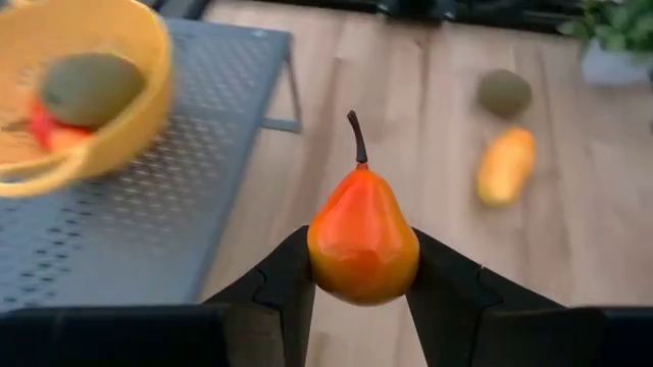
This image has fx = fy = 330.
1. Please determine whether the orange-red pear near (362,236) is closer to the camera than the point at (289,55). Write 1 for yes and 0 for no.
1
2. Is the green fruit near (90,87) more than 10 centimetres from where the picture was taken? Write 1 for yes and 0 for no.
1
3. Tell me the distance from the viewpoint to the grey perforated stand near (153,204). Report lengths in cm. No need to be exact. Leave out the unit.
24
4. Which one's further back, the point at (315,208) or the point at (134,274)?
point at (315,208)
